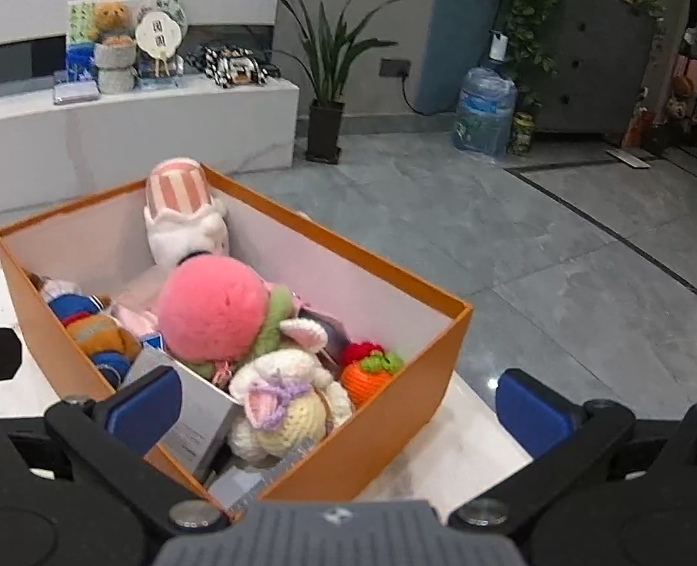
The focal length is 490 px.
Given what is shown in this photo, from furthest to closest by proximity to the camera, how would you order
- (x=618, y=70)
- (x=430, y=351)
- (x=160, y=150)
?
1. (x=618, y=70)
2. (x=160, y=150)
3. (x=430, y=351)

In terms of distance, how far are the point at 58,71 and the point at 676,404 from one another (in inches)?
82.98

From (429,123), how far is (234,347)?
225.5cm

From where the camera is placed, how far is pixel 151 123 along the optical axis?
140.0 cm

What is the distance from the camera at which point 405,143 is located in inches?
85.48

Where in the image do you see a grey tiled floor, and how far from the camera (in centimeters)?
(579,273), 143.3 centimeters

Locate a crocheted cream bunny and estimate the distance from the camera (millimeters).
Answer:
(284, 391), 291 millimeters

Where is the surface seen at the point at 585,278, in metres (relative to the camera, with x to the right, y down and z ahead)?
(0.746, -0.008, 1.420)

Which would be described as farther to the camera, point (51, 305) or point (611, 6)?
point (611, 6)

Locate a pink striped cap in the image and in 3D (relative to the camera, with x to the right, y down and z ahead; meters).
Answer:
[183,214], at (-0.138, -0.056, 0.393)

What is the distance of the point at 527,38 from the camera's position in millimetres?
2051

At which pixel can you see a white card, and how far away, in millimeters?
[199,417], 295 millimeters

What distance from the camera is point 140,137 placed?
140.4 centimetres

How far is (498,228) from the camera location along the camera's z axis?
1.605m

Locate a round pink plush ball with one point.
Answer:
[212, 306]

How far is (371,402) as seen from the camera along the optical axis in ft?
0.810

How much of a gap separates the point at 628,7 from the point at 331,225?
2.320 m

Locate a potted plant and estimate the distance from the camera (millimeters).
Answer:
(327, 77), 1714 millimeters

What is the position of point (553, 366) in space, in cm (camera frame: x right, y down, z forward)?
(47.7, 19.9, 106.8)

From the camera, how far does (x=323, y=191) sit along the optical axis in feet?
5.376

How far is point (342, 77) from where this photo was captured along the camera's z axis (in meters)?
1.724

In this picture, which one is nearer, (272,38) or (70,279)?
(70,279)

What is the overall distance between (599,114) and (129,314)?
9.734ft
